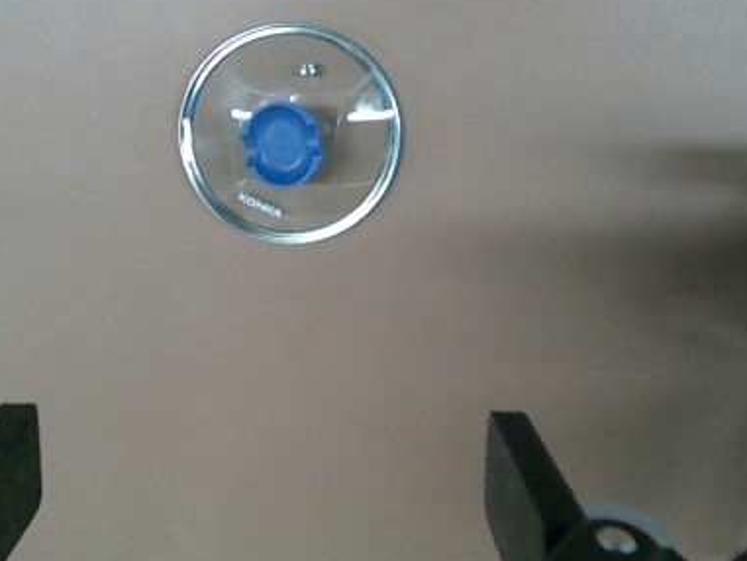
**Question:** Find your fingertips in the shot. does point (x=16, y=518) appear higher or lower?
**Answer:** Lower.

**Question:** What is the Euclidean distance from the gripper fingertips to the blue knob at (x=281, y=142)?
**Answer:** About 39.0 centimetres.

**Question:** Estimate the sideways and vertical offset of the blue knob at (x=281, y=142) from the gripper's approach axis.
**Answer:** Left by 1.2 centimetres, up by 4.6 centimetres.

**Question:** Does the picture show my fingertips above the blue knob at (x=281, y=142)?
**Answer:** No.

